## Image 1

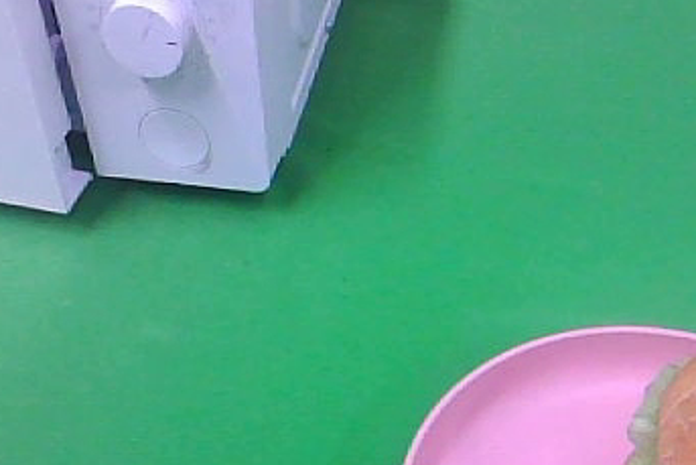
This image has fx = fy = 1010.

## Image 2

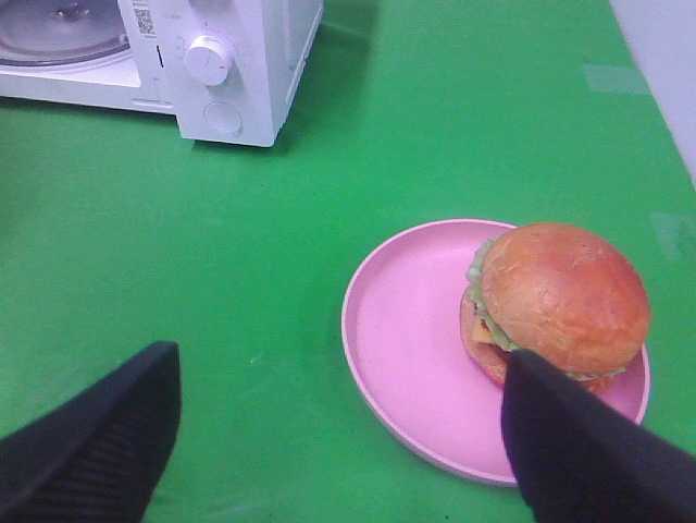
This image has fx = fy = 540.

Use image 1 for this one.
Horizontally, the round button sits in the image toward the left.
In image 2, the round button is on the left.
